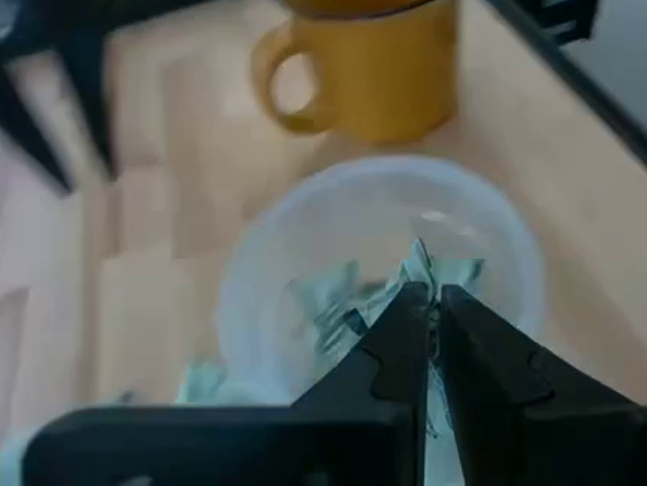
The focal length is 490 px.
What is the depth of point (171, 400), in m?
0.23
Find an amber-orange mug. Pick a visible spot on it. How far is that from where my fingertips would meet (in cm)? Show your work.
Where the fingertips would meet: at (434, 306), depth: about 11.0 cm
Amber-orange mug: at (372, 38), depth: about 25.1 cm
Forward = object depth - fingertip depth = 25.1 - 11.0 = 14.1 cm
Right of the fingertips: about -1.9 cm
Down from the fingertips: about -11.4 cm
Distance = sqrt(forward^2 + right^2 + down^2) = sqrt(14.1^2 + (-1.9)^2 + (-11.4)^2) = 18.2 cm
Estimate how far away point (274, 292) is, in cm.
18.0
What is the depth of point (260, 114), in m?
0.35
